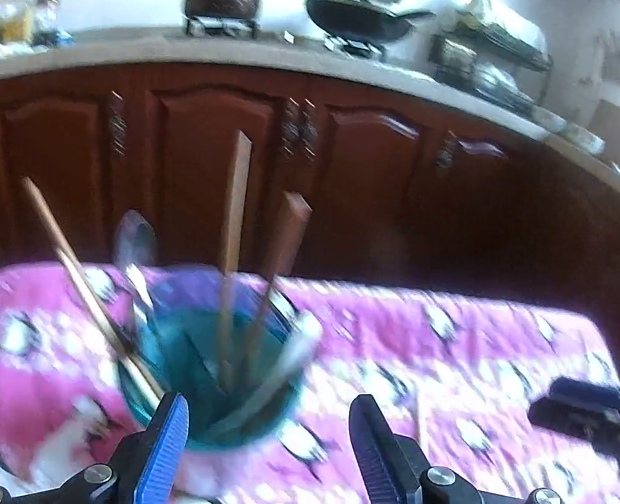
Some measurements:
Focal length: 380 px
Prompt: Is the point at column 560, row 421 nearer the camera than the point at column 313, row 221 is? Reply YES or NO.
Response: YES

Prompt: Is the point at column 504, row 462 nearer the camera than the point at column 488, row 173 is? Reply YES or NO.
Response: YES

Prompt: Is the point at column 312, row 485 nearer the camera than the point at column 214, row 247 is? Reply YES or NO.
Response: YES

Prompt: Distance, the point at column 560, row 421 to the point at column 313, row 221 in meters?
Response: ~0.900 metres

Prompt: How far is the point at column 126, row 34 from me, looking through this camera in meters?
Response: ~0.997 metres

